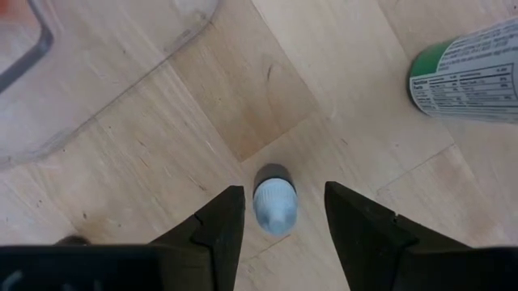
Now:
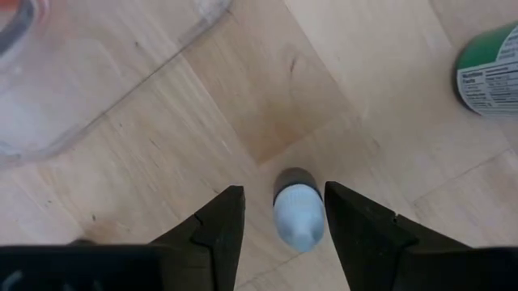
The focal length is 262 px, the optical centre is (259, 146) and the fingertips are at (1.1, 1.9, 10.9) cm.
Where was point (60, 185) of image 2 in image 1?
[50, 185]
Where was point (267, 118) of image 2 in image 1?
[247, 119]
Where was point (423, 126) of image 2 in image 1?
[383, 126]
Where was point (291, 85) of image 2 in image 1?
[268, 89]
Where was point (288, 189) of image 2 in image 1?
[265, 183]
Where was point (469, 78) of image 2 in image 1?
[418, 84]
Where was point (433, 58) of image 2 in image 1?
[389, 67]
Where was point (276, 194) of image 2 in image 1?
[255, 187]
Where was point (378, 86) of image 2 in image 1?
[344, 91]
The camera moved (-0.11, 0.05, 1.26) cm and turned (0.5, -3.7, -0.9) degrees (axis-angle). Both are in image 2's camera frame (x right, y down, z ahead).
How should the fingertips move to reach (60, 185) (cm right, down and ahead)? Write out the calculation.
Same point in image 1: (50, 185)
Lens distortion: small
With the camera's turn undone = (50, 185) rotated by (-0.5, 3.7, 0.9) degrees = (76, 182)
Disparity in x = 76 - 60 = 16 px
Pixels from centre = 76 - 259 = -183 px
Depth = (focal length * move right - pixels from centre * move ahead) / disparity = (262 * (-0.11) - (-183) * 1.26) / 16 = (-28.82 - (-230.58)) / 16 = 201.76 / 16 = 12.6 cm
Right of the camera = (x - centre x) * depth / focal length = (60 - 259) * 12.6 / 262 = -9.6 cm
Down from the camera = (y - centre y) * depth / focal length = (185 - 146) * 12.6 / 262 = 1.9 cm
Offset = (right, down, depth) - fingertips = (-9.6, 1.9, 12.6) - (1.1, 1.9, 10.9) = (-10.7, 0.0, 1.7) cm
If I closed now, would that point be between the fingertips? no
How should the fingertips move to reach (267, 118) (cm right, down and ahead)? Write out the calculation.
Same point in image 1: (247, 119)
Lens distortion: small
With the camera's turn undone = (247, 119) rotated by (-0.5, 3.7, 0.9) degrees = (264, 121)
Disparity in x = 264 - 267 = -3 px, too small to triangulate
Estimated depth ~ 11.4 cm
Right of the camera = (x - centre x) * depth / focal length = (267 - 259) * 11.4 / 262 = 0.3 cm
Down from the camera = (y - centre y) * depth / focal length = (118 - 146) * 11.4 / 262 = -1.2 cm
Offset = (right, down, depth) - fingertips = (0.3, -1.2, 11.4) - (1.1, 1.9, 10.9) = (-0.8, -3.1, 0.5) cm
If I closed now, would that point be between the fingertips? no
